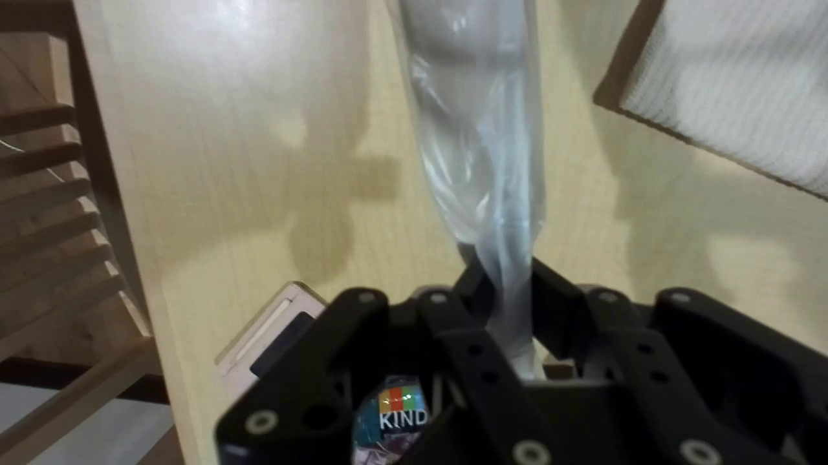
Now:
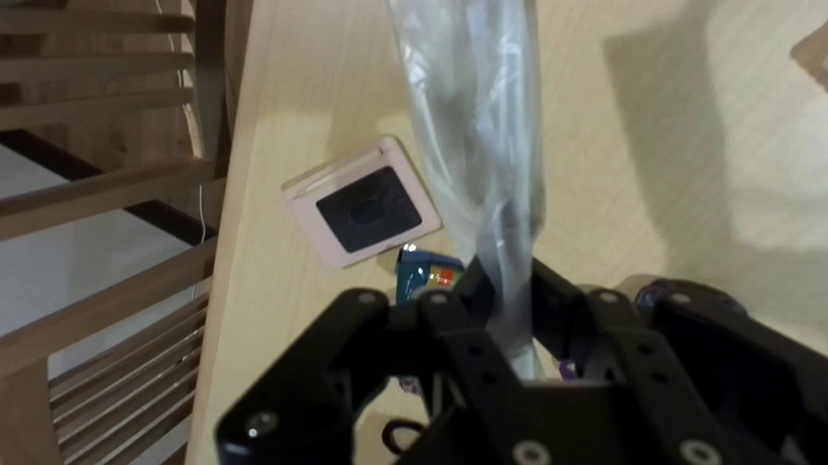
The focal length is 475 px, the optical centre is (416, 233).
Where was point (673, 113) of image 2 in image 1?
hidden
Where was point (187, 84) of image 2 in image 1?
[115, 272]
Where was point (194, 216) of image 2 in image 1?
hidden
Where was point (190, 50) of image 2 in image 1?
[106, 243]
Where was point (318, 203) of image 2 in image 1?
[251, 367]
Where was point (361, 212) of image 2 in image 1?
hidden
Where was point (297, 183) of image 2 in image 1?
[227, 354]
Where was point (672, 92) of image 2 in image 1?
hidden
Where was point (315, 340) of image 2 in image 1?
on the gripper
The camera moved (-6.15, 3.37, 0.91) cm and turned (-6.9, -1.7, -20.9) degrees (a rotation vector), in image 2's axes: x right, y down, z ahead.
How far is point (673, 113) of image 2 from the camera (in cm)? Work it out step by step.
Match in image 1: hidden, so can't triangulate
Depth ≈ 28.3 cm
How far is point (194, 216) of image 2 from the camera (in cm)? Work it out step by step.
Match in image 1: hidden, so can't triangulate
Depth ≈ 153.3 cm
